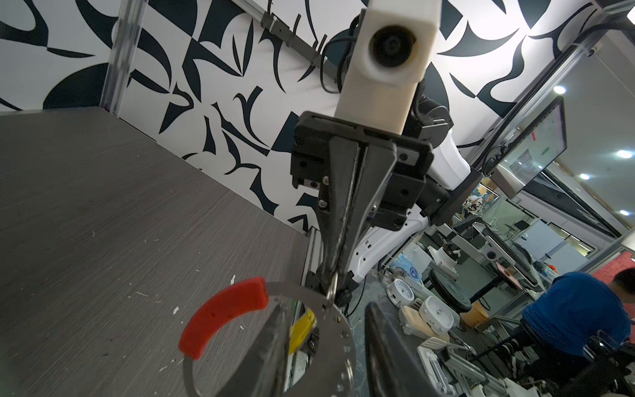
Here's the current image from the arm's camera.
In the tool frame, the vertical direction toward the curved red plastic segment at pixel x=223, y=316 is down.
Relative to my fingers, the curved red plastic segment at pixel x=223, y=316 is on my left.
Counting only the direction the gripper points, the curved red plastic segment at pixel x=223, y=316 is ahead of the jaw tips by 21 mm.
